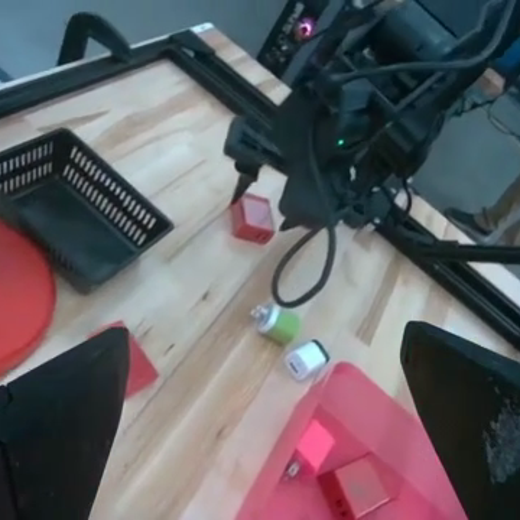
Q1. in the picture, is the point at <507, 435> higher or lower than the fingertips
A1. Lower

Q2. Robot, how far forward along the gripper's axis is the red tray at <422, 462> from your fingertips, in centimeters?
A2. 27.1 centimeters

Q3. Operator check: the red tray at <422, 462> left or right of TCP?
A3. Right

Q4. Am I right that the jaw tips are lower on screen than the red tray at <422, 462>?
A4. No

